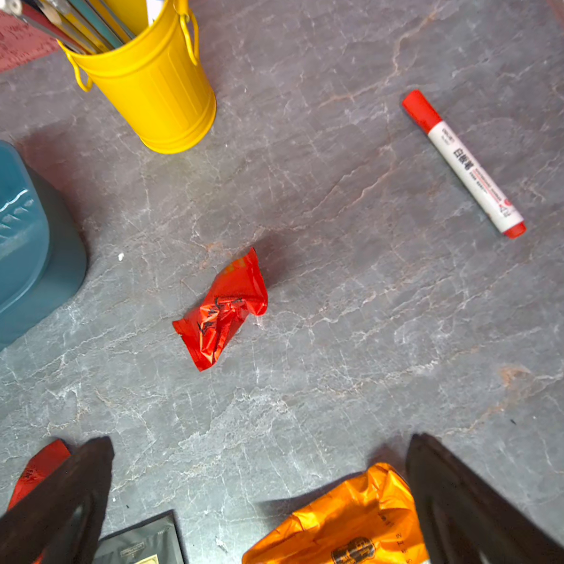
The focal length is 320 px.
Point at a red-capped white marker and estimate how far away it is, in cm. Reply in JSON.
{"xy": [463, 163], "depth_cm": 26.0}
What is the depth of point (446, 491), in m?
0.08
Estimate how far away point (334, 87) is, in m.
0.32
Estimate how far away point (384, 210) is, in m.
0.28
